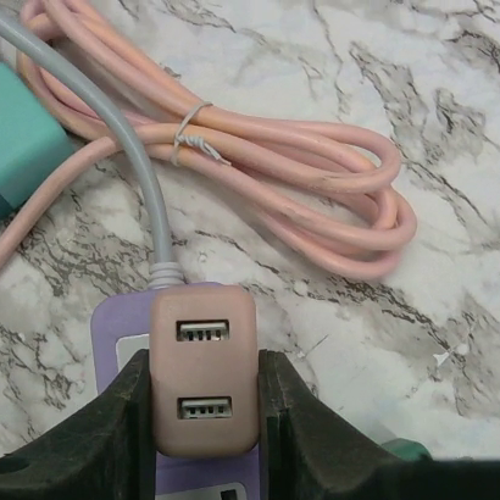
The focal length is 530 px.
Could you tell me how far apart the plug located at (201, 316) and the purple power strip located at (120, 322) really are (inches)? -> 2.0 inches
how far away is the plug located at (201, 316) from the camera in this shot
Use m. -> 0.126 meters
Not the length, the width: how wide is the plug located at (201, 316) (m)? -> 0.025 meters
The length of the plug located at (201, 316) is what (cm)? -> 3.9 centimeters
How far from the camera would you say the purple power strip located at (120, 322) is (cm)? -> 16.8 centimeters
